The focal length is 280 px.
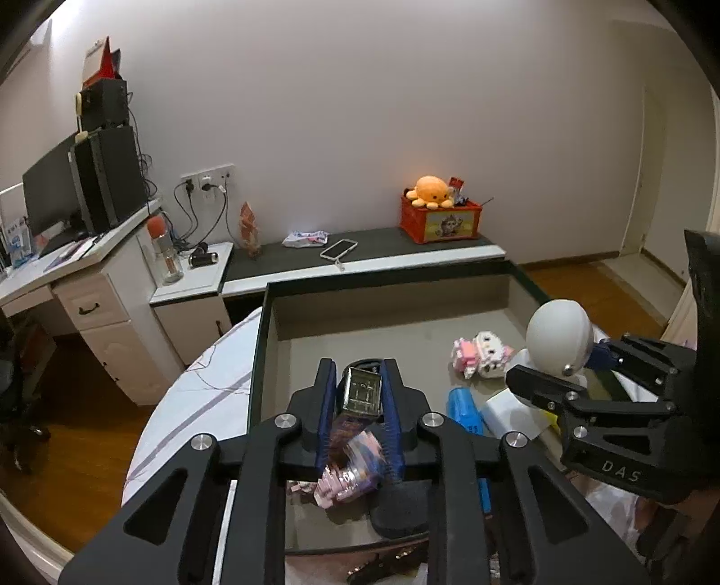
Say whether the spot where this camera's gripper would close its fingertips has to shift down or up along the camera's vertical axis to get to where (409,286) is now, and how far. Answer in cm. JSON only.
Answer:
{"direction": "up", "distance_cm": 4.5}

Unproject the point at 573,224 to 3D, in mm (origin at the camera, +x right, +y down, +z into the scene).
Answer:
(1695, -551, 1586)

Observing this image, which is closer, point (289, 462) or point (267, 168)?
point (289, 462)

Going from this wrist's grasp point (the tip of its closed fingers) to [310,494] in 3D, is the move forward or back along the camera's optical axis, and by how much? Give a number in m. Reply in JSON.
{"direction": "forward", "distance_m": 0.021}

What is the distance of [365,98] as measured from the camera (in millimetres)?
936

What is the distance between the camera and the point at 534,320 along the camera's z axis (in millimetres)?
124

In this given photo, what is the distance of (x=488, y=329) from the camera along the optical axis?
0.28m

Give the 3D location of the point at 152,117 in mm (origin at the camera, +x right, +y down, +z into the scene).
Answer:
(-833, -738, 737)

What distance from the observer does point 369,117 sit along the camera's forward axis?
991 mm

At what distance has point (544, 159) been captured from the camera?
4.076ft

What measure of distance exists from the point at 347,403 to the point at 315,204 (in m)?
1.17

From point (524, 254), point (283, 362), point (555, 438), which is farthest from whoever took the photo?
point (524, 254)

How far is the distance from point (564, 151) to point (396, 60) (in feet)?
4.11

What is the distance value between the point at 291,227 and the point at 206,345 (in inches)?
24.91

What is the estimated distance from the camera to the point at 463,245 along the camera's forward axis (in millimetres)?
1136

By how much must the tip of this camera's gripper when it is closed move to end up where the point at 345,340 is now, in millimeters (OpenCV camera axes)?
(-7, 10, 145)

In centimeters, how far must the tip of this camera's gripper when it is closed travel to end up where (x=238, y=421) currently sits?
13.7

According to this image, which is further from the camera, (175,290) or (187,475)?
(175,290)

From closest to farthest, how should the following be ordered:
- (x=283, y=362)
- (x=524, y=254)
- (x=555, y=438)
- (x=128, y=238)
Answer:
(x=555, y=438), (x=283, y=362), (x=128, y=238), (x=524, y=254)

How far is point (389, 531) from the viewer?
120 millimetres

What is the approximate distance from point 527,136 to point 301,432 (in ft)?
5.70

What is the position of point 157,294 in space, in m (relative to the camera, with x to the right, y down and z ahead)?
(-0.733, -0.007, 0.853)

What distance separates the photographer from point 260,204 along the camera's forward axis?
1106mm

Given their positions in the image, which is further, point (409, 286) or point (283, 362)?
point (409, 286)

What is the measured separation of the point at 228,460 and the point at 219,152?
3.899 feet

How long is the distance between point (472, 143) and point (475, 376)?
1319 mm

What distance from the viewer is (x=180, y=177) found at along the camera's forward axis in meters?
0.94
